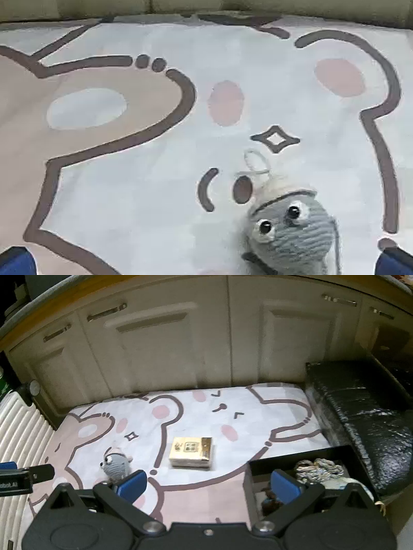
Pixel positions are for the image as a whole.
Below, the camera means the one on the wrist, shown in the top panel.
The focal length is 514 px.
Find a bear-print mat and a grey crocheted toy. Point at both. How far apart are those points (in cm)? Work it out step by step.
Bear-print mat: at (104, 180), depth ≈ 37.1 cm
Grey crocheted toy: at (293, 236), depth ≈ 29.2 cm
Difference across the image ≈ 12.8 cm
Depth difference = 37.1 - 29.2 = 7.9 cm
Straight-line distance = √(difference across the image² + depth difference²) = √(12.8² + 7.9²) = 15.0 cm
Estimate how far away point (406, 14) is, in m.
0.489
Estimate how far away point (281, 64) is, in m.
0.447
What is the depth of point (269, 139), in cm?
39.6
